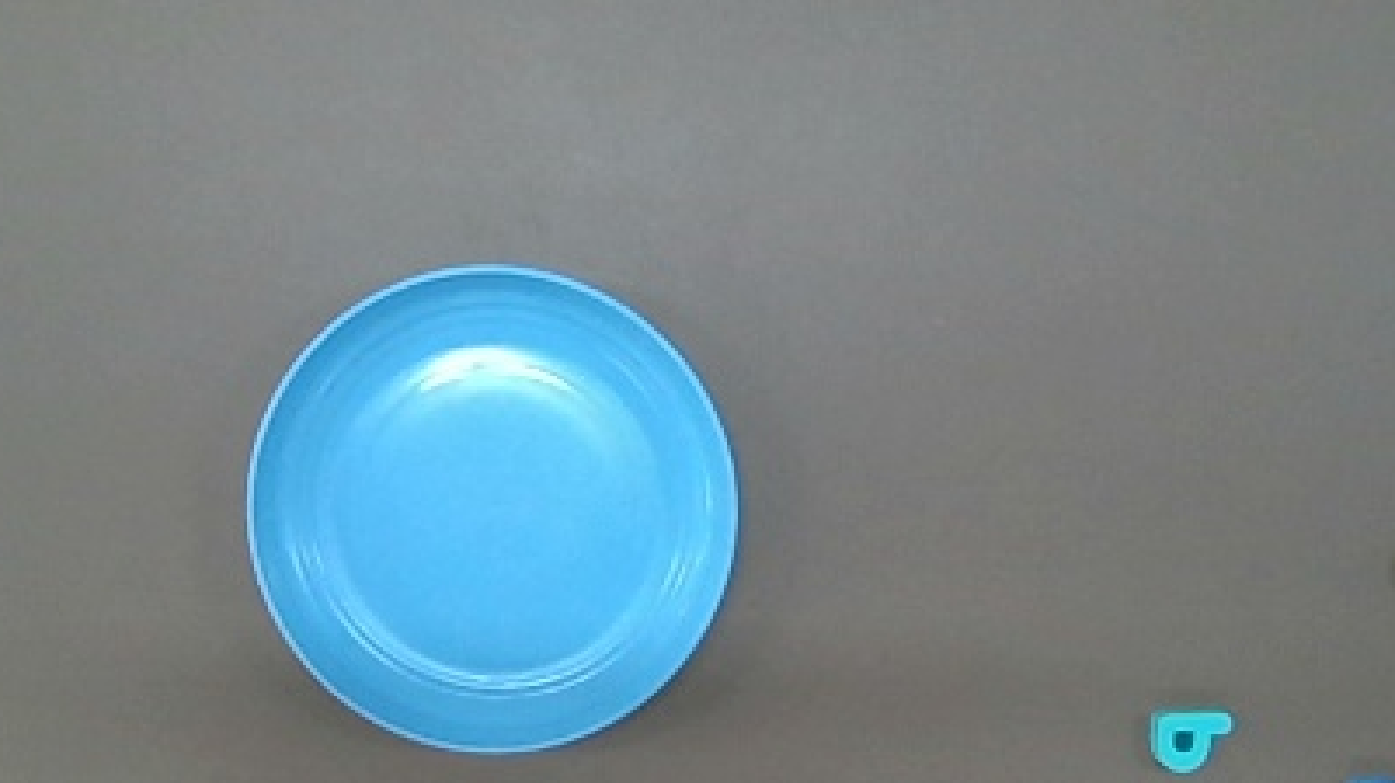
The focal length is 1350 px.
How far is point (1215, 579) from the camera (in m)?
0.562
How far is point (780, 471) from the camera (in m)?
0.562
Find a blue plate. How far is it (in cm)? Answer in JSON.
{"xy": [495, 481], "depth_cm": 56.0}
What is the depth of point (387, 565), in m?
0.563
